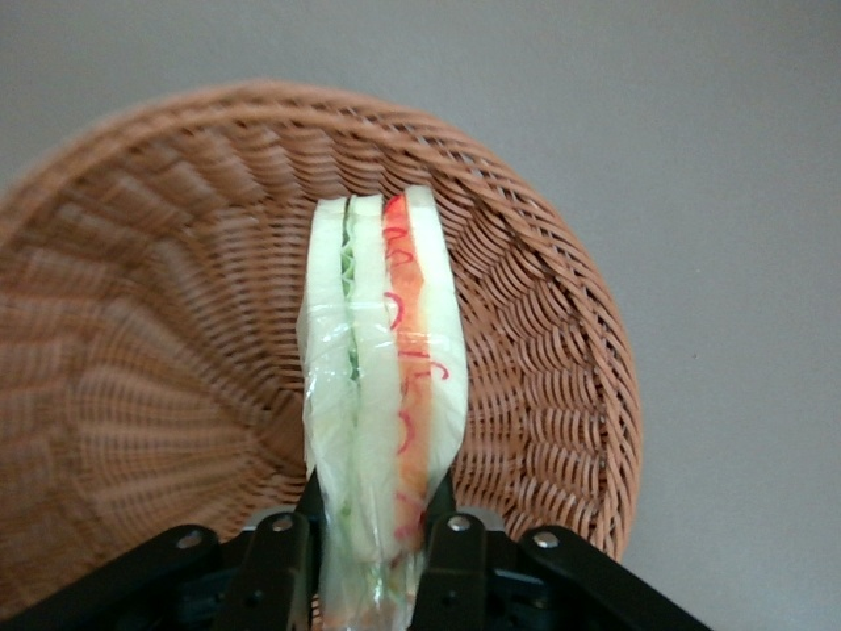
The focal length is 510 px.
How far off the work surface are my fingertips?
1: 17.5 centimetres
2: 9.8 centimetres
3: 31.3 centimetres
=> 2
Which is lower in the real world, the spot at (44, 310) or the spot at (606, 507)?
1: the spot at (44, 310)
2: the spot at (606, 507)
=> 1
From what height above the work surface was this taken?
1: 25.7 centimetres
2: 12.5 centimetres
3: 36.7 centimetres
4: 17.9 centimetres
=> 1
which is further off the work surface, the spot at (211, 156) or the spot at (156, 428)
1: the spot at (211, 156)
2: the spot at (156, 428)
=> 1
